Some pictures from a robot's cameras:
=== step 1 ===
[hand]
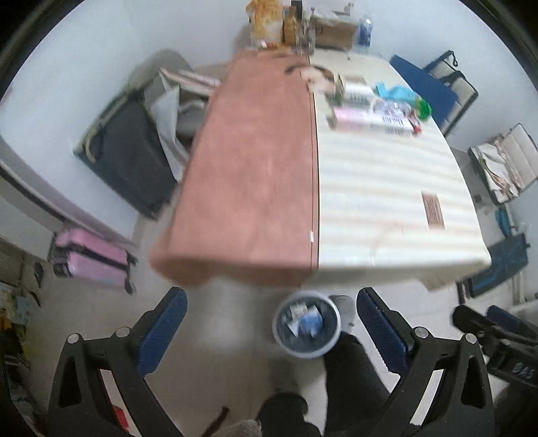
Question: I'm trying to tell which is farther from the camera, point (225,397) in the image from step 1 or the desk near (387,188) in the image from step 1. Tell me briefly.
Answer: Point (225,397) in the image from step 1.

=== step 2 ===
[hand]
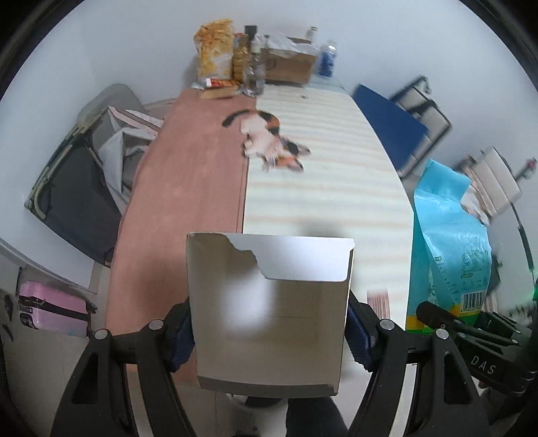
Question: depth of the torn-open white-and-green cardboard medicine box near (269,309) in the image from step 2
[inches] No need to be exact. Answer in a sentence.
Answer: I'd say 3 inches.

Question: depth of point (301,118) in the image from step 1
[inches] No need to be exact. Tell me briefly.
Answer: About 17 inches.

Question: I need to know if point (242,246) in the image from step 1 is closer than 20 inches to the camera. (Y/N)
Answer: Y

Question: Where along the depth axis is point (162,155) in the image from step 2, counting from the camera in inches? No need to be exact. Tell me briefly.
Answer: 18 inches from the camera.

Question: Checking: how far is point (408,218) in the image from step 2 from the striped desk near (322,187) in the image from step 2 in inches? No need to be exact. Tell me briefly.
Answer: Around 9 inches.

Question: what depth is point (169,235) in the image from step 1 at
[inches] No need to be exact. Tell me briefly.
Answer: 13 inches from the camera.

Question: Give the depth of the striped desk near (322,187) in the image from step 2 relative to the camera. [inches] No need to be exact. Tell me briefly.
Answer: Roughly 17 inches from the viewpoint.

